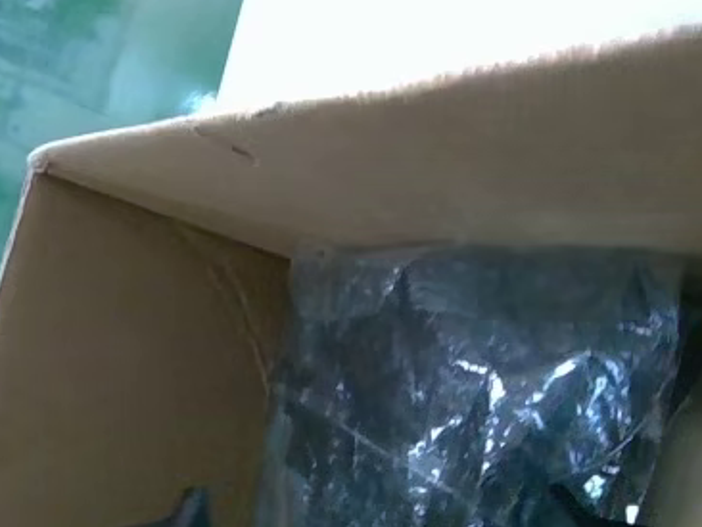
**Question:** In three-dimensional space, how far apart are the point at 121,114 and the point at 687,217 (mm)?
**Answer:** 2533 mm.

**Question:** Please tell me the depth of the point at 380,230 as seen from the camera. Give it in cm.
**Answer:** 25.5 cm.

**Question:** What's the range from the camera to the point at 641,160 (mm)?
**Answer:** 149 mm.

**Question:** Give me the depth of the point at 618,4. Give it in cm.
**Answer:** 30.1 cm.

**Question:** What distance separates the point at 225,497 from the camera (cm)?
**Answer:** 33.3 cm.

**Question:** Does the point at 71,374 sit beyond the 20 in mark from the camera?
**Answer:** No.

